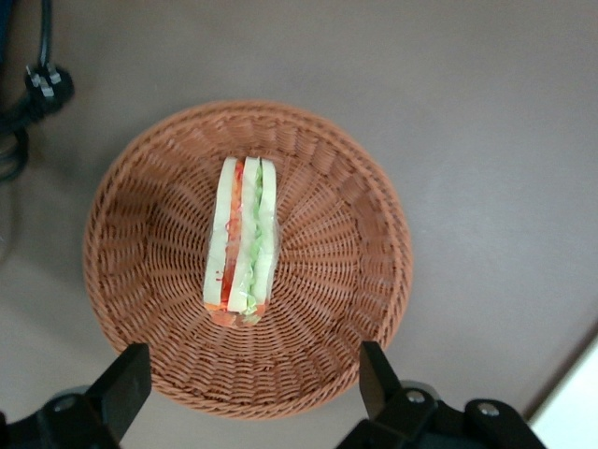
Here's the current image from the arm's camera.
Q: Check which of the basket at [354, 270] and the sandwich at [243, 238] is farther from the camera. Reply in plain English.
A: Between the basket at [354, 270] and the sandwich at [243, 238], the greater distance from the camera belongs to the basket.
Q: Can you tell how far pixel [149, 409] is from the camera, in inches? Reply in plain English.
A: Relative to the camera, pixel [149, 409] sits at a depth of 16.0 in.
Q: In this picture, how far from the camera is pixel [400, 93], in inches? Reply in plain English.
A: The distance between the lens and pixel [400, 93] is 13.8 in.
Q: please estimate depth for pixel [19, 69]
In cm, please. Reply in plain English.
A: Looking through the camera, pixel [19, 69] is about 34.8 cm away.
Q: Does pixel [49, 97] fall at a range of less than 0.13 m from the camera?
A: No.
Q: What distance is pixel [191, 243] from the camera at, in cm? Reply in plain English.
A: Pixel [191, 243] is at a depth of 35.9 cm.
